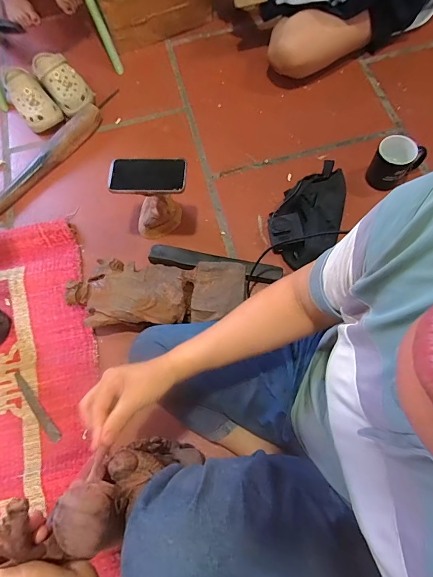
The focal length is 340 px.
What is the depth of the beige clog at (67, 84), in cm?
93.1
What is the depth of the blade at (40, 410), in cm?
70.5
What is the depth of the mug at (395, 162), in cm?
78.4
